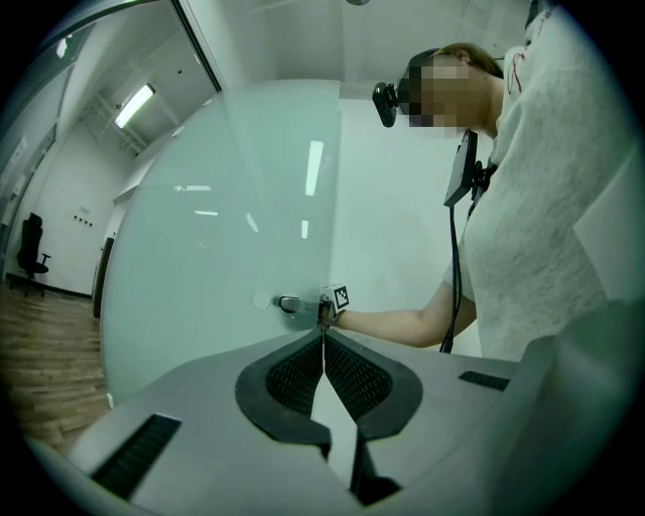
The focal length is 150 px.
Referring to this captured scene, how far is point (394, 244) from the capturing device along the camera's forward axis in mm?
588

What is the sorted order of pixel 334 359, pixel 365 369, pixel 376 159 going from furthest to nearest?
1. pixel 376 159
2. pixel 334 359
3. pixel 365 369

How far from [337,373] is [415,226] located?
68.8 cm

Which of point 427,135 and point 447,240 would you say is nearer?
point 447,240

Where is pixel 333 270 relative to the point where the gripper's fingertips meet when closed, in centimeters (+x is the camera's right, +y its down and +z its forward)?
(3.1, -0.1, 46.1)

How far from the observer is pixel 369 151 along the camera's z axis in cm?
70.2

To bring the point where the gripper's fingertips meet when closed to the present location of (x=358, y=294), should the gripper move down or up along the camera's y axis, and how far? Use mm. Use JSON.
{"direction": "down", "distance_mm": 89}

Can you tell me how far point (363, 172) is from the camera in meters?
0.67

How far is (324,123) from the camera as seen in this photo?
2.477 feet

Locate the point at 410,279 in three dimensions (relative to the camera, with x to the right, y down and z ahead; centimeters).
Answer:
(35.1, 9.2, 55.6)

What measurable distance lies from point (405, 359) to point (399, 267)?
1.878ft

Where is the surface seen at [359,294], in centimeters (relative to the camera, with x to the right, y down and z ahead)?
(13.6, 14.3, 55.0)

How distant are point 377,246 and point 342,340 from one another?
1.797 ft

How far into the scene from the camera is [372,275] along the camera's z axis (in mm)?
563

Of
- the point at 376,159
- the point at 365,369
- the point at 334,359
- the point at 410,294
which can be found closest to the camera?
the point at 365,369

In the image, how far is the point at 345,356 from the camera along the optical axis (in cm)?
8.1

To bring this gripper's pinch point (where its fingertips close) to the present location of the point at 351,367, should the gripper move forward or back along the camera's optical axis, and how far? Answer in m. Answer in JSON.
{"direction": "back", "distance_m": 0.035}

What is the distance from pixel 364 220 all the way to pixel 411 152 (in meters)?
0.57

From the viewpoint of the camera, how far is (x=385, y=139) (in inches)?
28.65

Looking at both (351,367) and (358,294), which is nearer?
(351,367)

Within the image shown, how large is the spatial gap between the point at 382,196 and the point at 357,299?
46.7 centimetres

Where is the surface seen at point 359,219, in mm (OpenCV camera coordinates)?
(152, -156, 612)

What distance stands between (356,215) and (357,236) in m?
0.10

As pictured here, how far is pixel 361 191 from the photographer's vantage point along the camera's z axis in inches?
25.26

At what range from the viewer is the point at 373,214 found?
0.62 metres

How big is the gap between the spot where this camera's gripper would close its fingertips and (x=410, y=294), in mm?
557

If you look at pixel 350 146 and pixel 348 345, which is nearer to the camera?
pixel 348 345
